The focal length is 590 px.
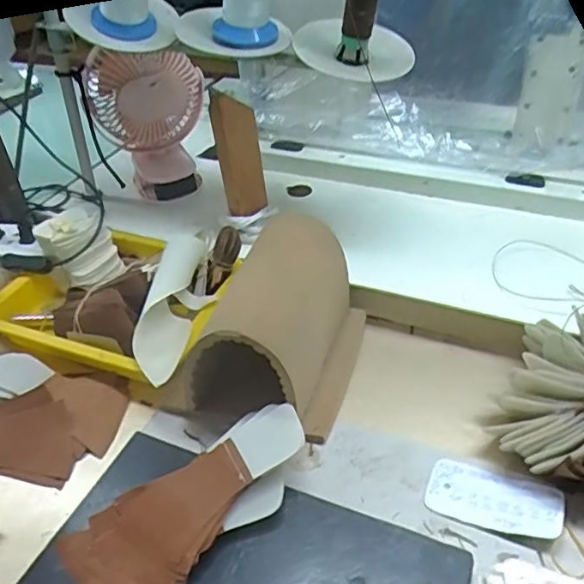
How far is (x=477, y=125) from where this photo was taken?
2.613 ft

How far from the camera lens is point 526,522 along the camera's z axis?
1.487 ft

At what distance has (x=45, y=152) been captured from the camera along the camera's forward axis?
2.443 ft

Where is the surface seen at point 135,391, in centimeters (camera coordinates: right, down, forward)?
(-15.7, 10.0, 58.8)

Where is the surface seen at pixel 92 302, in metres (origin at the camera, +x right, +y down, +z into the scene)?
(-0.204, 0.011, 0.599)

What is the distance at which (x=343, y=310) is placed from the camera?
2.015 feet

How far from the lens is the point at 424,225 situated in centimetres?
74.3

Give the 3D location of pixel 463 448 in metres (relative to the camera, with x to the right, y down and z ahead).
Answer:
(0.152, 0.139, 0.519)

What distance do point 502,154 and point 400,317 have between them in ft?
0.984

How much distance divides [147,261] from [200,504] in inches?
12.74

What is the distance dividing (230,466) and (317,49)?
0.467m

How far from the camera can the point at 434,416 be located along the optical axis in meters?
0.549

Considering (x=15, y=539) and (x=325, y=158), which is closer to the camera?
(x=15, y=539)

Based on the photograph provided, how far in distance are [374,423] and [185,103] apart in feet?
1.755

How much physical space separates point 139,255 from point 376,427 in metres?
0.367

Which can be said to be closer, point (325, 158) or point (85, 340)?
point (85, 340)

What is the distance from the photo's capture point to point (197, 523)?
43.1 centimetres

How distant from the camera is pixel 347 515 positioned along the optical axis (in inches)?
18.02

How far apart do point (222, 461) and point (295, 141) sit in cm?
54.8

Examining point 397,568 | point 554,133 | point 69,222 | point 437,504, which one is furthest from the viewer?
point 554,133

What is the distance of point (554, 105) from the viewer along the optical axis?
2.564 feet

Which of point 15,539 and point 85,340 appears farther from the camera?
point 85,340

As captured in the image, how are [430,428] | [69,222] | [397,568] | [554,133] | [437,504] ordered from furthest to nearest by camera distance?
[554,133]
[69,222]
[430,428]
[437,504]
[397,568]
